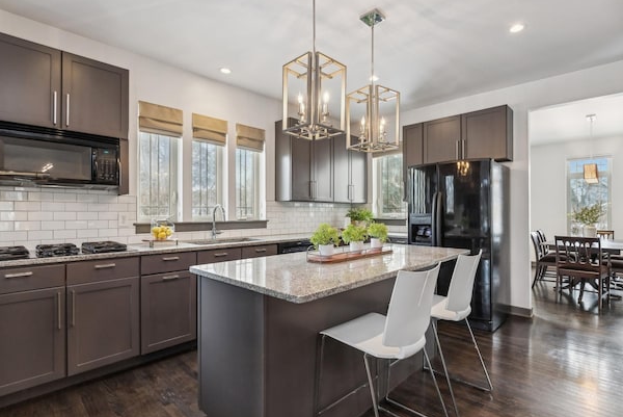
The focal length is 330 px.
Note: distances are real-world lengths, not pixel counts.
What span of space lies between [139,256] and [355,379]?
1.91 meters

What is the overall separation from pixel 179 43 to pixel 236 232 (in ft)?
6.83

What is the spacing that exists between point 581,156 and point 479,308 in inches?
214

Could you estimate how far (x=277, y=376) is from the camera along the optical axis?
154 cm

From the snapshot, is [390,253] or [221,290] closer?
[221,290]

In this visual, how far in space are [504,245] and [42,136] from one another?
461 cm

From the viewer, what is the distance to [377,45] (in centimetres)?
303

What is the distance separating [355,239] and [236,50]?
2.16 m

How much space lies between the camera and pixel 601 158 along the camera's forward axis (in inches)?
258

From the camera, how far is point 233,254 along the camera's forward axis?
3.26 meters

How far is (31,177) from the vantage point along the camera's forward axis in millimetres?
2475

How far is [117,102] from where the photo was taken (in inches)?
116

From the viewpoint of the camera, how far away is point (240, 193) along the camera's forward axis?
13.7 feet

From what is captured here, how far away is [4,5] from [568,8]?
4.21 m

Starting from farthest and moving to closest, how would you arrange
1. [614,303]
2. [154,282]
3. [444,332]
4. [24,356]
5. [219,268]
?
[614,303] > [444,332] > [154,282] > [24,356] > [219,268]

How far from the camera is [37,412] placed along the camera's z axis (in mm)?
2108

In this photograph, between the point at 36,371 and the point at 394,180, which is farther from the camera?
the point at 394,180

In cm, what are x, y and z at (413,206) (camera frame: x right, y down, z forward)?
(128, -3, 412)

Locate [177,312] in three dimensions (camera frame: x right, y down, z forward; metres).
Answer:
(-1.18, 0.91, 2.91)

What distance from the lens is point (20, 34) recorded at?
2.64 m

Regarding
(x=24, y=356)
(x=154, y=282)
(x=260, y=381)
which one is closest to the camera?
(x=260, y=381)

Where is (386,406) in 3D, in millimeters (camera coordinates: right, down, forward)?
(483, 1265, 2111)

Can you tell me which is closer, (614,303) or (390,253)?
(390,253)
